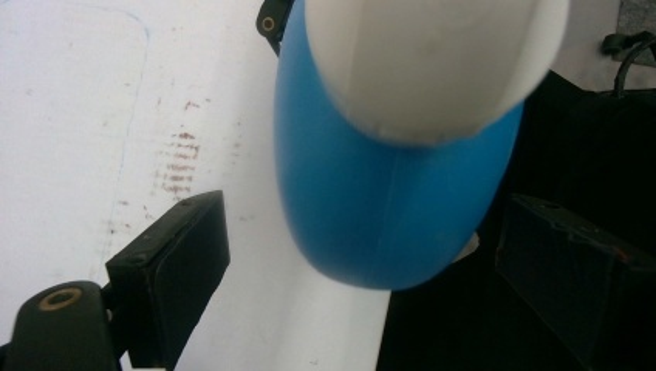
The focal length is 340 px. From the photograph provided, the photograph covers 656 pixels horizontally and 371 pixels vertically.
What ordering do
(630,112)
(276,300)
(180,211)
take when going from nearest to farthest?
(180,211)
(276,300)
(630,112)

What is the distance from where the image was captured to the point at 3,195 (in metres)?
0.349

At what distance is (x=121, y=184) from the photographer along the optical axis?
34.9 centimetres

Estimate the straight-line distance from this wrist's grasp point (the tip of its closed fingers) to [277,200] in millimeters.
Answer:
242

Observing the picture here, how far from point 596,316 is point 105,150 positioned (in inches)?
16.09

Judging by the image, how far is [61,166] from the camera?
1.147 feet

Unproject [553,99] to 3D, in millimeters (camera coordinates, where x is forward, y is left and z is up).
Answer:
(440, -297, 114)

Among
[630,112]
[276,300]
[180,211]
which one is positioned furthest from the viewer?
[630,112]

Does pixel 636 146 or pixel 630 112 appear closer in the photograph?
pixel 636 146

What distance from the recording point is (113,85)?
353 millimetres

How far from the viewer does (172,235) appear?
74 mm

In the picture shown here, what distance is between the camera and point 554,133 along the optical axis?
428mm

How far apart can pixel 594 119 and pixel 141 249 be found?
50.3 cm

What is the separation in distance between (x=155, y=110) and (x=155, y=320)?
0.338m

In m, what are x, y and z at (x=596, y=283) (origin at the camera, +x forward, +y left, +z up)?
(0.060, -0.049, -0.018)

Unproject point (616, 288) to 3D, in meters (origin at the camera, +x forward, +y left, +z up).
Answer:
(0.057, -0.049, -0.017)

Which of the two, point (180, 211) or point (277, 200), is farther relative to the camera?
point (277, 200)

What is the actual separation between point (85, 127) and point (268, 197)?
8.15 inches

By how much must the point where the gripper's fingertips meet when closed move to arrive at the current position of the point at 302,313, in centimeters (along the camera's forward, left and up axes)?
(23.0, 3.6, -12.3)

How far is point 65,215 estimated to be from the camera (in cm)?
34.8

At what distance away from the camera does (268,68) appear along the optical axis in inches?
13.93

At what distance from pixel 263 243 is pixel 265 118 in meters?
0.130

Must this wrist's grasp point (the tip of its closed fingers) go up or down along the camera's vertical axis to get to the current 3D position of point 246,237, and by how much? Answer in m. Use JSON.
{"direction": "down", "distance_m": 0.045}

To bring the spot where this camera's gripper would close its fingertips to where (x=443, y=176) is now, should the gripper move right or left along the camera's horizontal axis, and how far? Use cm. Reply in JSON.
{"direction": "right", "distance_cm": 2.0}

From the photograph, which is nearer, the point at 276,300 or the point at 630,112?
the point at 276,300

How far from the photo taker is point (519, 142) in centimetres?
44.9

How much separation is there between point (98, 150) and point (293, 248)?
0.751 ft
